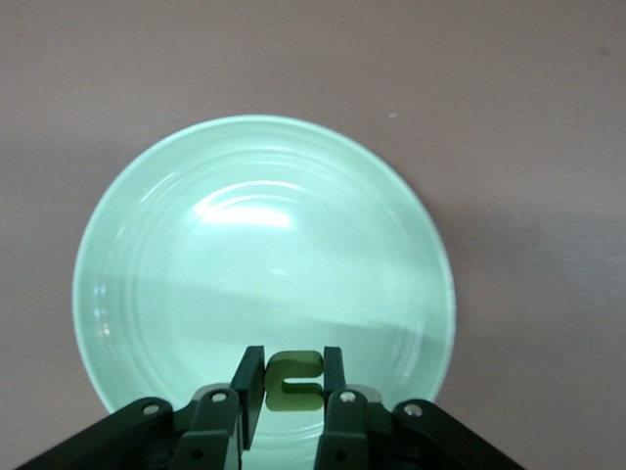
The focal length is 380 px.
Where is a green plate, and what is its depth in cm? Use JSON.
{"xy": [264, 230], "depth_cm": 21.4}
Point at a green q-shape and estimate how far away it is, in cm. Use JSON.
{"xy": [288, 364], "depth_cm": 15.0}
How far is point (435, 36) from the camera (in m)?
0.202
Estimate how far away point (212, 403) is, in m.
0.114
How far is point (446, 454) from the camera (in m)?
0.091
